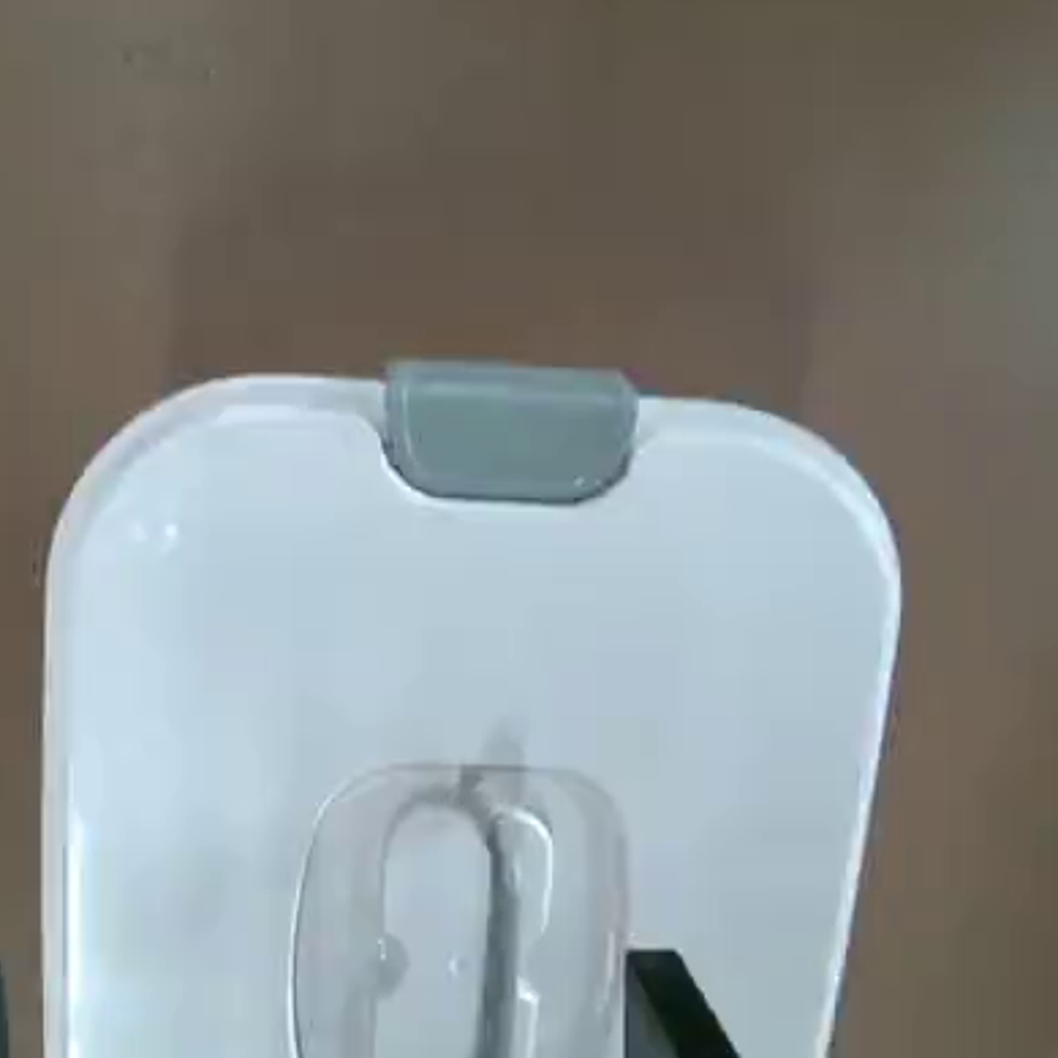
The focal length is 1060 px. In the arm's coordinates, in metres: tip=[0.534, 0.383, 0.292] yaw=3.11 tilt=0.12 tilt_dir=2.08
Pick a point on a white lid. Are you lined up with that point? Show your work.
White lid: pixel (278, 626)
Spot straight below the gripper: (320, 695)
Offset right in the picture ≈ -0.010 m
Offset up in the picture ≈ 0.019 m
Picture right, in the arm's axes = (cos(yaw), sin(yaw)) = (cos(3.11), sin(3.11)) = (-1.000, 0.032)
Picture up, in the arm's axes = (-sin(yaw), cos(yaw)) = (-0.032, -1.000)
Move = offset right × picture right + offset up × picture up = -0.010 × (-1.000, 0.032) + 0.019 × (-0.032, -1.000) = (0.009, -0.019) m
Target = tip + move = (0.534, 0.383) + (0.009, -0.019) = (0.543, 0.364) m
Length of the move = √(0.009² + (-0.019)²) = 0.021 m
Lined up (within 0.02 m)? 0.021 ≥ 0.02, so no
